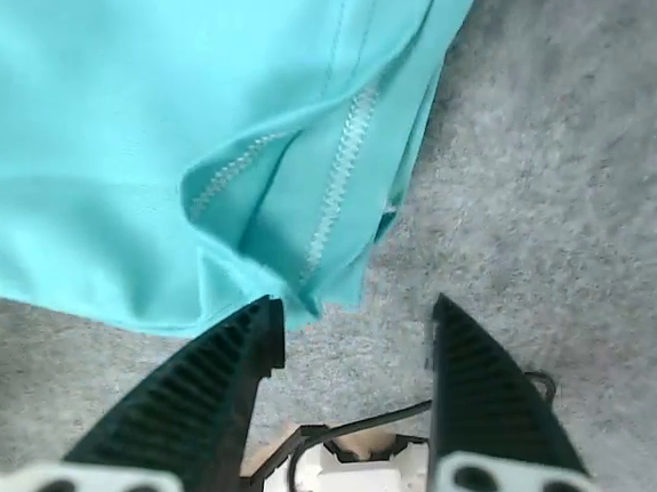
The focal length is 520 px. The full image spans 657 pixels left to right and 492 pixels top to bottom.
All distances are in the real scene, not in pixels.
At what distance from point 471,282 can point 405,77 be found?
0.351 ft

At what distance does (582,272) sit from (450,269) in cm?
5.2

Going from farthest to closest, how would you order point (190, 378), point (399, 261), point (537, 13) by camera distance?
point (399, 261), point (537, 13), point (190, 378)

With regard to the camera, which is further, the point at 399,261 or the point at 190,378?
the point at 399,261

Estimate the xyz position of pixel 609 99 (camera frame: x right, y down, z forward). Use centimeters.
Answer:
(9.2, -4.8, 17.2)

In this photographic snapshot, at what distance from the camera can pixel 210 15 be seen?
0.132 metres

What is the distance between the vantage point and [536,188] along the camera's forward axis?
18.8 centimetres

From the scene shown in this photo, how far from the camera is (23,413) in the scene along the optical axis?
0.249 metres

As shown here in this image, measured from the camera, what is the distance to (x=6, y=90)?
14.4cm

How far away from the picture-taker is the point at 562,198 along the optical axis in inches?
7.50

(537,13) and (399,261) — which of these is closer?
(537,13)

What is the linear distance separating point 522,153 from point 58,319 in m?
0.189

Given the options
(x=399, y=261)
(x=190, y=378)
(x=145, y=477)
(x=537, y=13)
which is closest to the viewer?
(x=145, y=477)

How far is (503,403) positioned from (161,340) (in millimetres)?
165

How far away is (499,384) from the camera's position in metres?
0.098

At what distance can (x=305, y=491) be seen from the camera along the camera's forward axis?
11.08 inches

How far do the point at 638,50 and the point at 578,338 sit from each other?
120mm

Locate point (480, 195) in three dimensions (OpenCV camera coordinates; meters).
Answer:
(0.055, -0.018, 0.188)

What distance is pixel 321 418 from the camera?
264 millimetres

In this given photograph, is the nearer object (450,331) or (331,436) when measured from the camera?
(450,331)

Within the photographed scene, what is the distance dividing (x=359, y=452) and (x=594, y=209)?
163mm

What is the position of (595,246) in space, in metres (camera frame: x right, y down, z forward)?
(0.102, 0.000, 0.202)

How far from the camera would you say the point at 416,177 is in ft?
0.605
